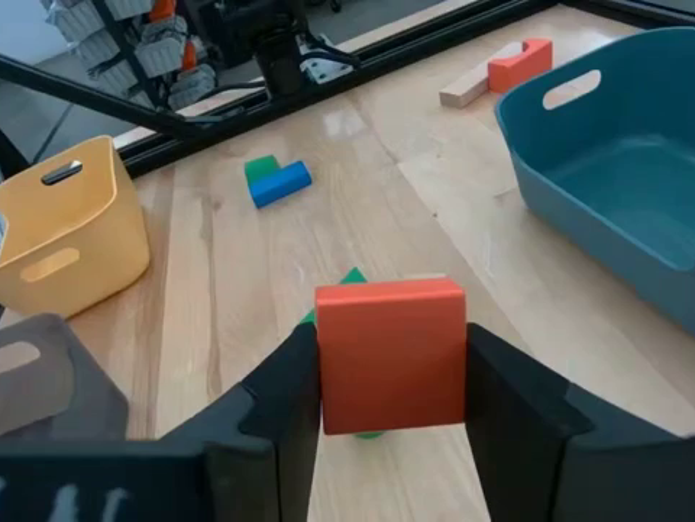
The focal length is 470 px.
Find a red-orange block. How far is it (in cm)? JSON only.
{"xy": [391, 355], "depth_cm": 9.2}
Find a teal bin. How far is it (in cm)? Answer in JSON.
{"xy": [655, 160], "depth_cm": 33.4}
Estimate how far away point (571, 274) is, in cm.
28.7
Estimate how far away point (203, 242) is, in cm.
44.1
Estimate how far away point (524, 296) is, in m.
0.287
